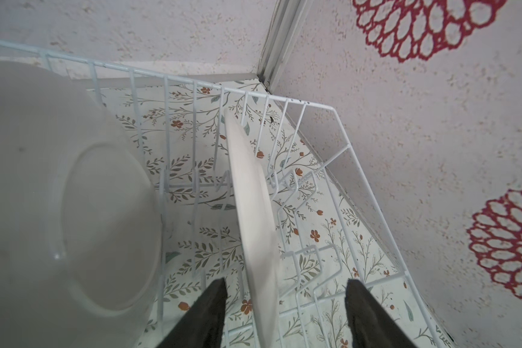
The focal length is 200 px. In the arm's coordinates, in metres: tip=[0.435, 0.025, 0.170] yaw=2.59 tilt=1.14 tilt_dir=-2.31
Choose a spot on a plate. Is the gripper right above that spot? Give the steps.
Plate: pixel (248, 211)
Where the gripper would land: (277, 295)
Error right in the image ≈ -0.023 m
Error up in the image ≈ 0.029 m
Image right, in the arm's axes = (cos(yaw), sin(yaw)) = (cos(2.59), sin(2.59)) = (-0.852, 0.524)
Image up, in the arm's axes = (-sin(yaw), cos(yaw)) = (-0.524, -0.852)
Move = error right * image right + error up * image up = -0.023 * (-0.852, 0.524) + 0.029 * (-0.524, -0.852) = (0.004, -0.037) m
Target = tip + move = (0.435, 0.025) + (0.004, -0.037) = (0.439, -0.012) m
Length of the move = sqrt(0.004^2 + (-0.037)^2) = 0.037 m
Lined up (within 0.02 m)? 0.037 >= 0.02, so no
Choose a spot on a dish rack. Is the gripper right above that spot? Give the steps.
Dish rack: pixel (284, 178)
Where the gripper would land: (277, 295)
Error right in the image ≈ 0.056 m
Error up in the image ≈ 0.176 m
Image right, in the arm's axes = (cos(yaw), sin(yaw)) = (cos(2.59), sin(2.59)) = (-0.852, 0.524)
Image up, in the arm's axes = (-sin(yaw), cos(yaw)) = (-0.524, -0.852)
Move = error right * image right + error up * image up = 0.056 * (-0.852, 0.524) + 0.176 * (-0.524, -0.852) = (-0.140, -0.121) m
Target = tip + move = (0.435, 0.025) + (-0.140, -0.121) = (0.295, -0.096) m
Length of the move = sqrt((-0.140)^2 + (-0.121)^2) = 0.185 m
Lined up (within 0.02 m)? 0.185 >= 0.02, so no
